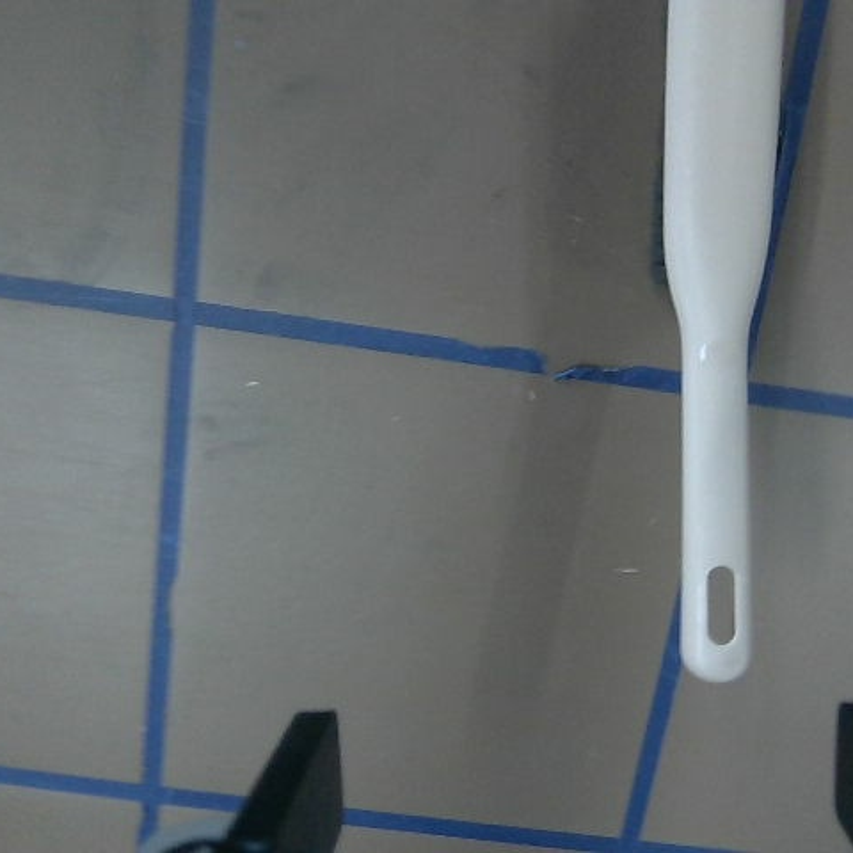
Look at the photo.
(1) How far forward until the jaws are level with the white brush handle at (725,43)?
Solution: Approximately 0.133 m.
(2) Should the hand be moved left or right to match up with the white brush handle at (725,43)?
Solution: Right.
